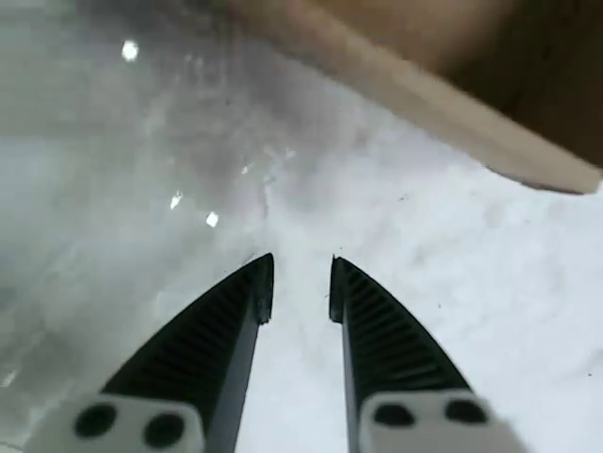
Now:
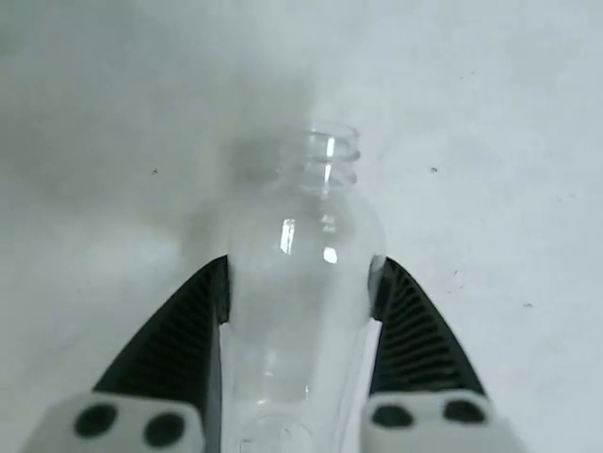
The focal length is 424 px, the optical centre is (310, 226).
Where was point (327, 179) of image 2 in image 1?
out of view
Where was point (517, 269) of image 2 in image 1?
out of view
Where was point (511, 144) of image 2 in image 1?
out of view
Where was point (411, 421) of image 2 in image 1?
on the gripper
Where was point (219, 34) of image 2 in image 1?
out of view
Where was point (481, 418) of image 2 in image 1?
on the gripper
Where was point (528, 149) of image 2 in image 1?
out of view
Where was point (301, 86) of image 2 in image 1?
out of view
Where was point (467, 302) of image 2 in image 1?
out of view
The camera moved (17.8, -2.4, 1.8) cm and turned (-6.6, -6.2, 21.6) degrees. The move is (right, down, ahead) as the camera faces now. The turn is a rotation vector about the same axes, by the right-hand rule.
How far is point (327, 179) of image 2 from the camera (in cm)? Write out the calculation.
Same point in image 1: out of view, so can't triangulate
Estimated depth ≈ 13.0 cm
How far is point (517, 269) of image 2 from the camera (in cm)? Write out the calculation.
Same point in image 1: out of view, so can't triangulate
Estimated depth ≈ 14.6 cm
